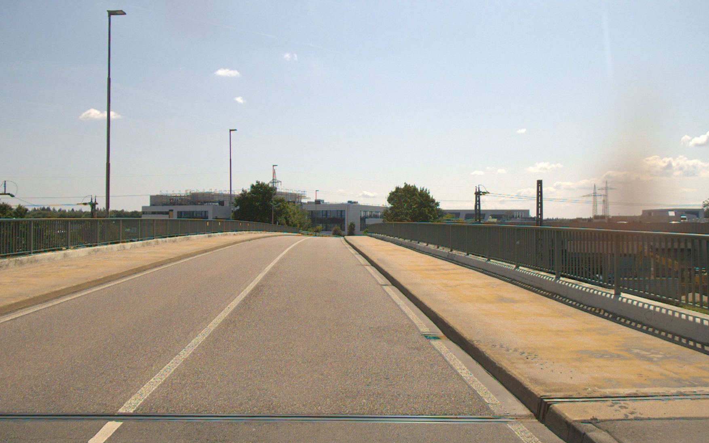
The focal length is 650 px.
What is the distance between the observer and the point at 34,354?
7.11 m

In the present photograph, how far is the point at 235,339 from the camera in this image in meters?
8.04

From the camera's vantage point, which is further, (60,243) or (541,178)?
(541,178)

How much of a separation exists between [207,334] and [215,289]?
4.99m

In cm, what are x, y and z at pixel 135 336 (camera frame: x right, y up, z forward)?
(-274, -137, 816)

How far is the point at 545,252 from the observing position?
13.0 meters

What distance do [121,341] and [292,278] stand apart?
813 cm

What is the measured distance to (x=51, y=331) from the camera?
8.41 metres

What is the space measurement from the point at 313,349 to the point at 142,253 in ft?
51.8

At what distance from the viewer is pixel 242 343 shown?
785 centimetres

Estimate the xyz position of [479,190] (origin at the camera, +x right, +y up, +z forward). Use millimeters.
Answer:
(13769, 3263, 71828)

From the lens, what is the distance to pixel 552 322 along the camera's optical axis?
8.73 metres

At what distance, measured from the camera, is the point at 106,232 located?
22.7m

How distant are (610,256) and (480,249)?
323 inches

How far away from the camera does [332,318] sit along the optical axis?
9.87 meters

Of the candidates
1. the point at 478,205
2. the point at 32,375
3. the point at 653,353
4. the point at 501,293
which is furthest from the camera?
the point at 478,205

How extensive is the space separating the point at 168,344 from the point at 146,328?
1.16 metres

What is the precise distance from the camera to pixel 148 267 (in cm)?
1792

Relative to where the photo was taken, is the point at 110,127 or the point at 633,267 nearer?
the point at 633,267

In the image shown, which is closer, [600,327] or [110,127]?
[600,327]

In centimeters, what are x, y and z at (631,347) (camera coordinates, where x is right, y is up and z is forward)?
(296, -128, 703)

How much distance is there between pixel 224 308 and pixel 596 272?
6.07 metres

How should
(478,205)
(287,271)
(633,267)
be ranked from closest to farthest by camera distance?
1. (633,267)
2. (287,271)
3. (478,205)
